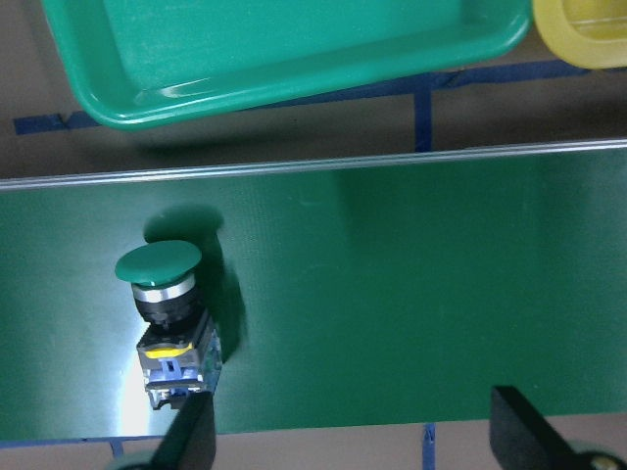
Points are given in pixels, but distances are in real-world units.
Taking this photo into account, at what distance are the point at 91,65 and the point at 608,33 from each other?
277 millimetres

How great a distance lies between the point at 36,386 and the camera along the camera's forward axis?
25.3cm

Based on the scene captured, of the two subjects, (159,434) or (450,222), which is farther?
(159,434)

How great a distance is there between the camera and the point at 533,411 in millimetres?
125

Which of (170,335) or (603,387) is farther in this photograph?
(603,387)

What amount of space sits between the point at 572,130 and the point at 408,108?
10.1 centimetres

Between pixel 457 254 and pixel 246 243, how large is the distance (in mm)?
104

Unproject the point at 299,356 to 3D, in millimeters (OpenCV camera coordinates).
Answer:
(-9, 66, 245)

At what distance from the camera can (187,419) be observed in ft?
0.410

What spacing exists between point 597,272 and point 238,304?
0.181m

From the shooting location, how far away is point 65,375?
0.822 ft

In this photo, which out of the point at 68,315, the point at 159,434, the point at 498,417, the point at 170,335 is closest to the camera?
the point at 498,417

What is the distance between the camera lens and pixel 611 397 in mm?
248

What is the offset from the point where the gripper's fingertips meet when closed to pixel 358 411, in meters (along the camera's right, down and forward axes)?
(0.012, 0.041, 0.094)

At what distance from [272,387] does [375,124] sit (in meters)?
0.163

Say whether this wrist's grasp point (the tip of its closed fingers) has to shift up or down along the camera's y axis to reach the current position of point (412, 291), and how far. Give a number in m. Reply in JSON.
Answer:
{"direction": "up", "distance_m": 0.029}

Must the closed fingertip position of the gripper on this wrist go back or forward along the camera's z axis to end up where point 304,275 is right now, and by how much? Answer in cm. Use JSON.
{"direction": "forward", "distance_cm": 7.1}

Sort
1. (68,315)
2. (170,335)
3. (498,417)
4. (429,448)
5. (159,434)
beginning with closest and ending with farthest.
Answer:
(498,417)
(170,335)
(68,315)
(159,434)
(429,448)

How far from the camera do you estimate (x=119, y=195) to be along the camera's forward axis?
219 millimetres

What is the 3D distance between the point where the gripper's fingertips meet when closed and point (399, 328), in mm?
85

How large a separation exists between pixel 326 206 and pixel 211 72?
113 mm

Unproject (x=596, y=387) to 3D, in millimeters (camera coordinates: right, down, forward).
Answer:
(152, 83, 246)

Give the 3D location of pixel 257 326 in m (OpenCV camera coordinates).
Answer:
(-0.031, 0.048, 0.240)

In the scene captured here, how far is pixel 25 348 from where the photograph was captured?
24.5cm

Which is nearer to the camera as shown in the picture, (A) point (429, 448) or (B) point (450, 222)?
(B) point (450, 222)

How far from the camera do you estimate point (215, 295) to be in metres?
0.235

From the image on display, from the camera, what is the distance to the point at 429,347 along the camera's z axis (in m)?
0.241
